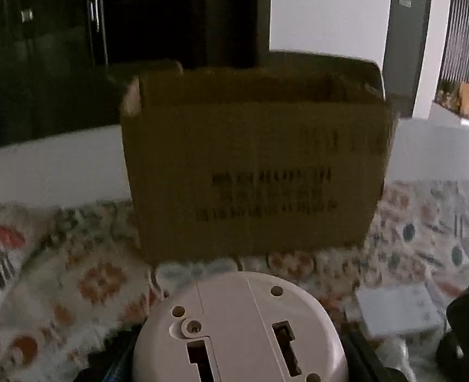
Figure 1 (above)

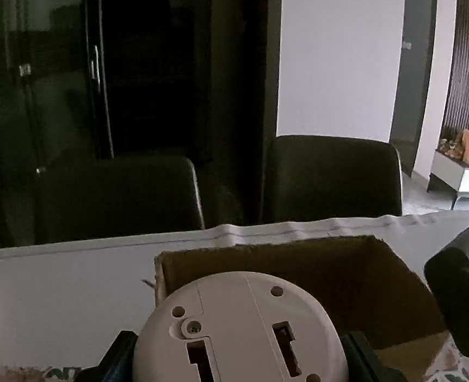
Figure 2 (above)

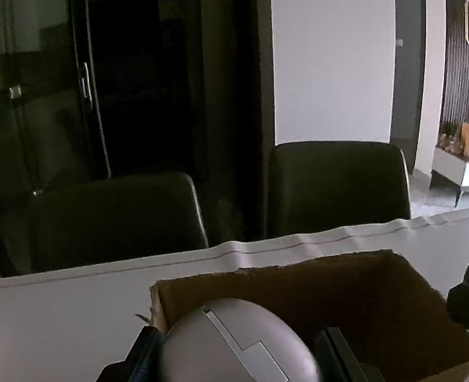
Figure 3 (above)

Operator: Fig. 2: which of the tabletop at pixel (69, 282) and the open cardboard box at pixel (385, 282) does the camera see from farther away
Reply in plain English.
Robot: Comparing the open cardboard box at pixel (385, 282) and the tabletop at pixel (69, 282), the more distant object is the tabletop.
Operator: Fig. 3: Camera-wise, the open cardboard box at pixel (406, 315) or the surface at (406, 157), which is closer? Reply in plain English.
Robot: For the open cardboard box at pixel (406, 315) versus the surface at (406, 157), closer to the camera is the open cardboard box at pixel (406, 315).
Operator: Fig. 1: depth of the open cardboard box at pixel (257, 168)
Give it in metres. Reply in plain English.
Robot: The open cardboard box at pixel (257, 168) appears at a camera distance of 0.269 m.
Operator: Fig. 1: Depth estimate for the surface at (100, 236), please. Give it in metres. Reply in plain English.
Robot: Looking through the camera, the surface at (100, 236) is about 0.350 m away.
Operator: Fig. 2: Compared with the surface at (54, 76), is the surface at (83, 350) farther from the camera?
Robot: nope
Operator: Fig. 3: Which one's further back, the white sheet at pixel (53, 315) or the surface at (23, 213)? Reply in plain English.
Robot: Seen from the camera, of the white sheet at pixel (53, 315) and the surface at (23, 213) the further one is the surface at (23, 213).
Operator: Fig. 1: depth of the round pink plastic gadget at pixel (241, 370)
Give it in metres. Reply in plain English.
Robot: From the lens, the round pink plastic gadget at pixel (241, 370) is about 0.083 m away.
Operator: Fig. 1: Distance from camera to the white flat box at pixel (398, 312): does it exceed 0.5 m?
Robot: nope
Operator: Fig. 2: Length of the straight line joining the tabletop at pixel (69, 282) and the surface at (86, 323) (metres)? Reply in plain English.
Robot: The estimated distance from the surface at (86, 323) to the tabletop at pixel (69, 282) is 0.104 m.
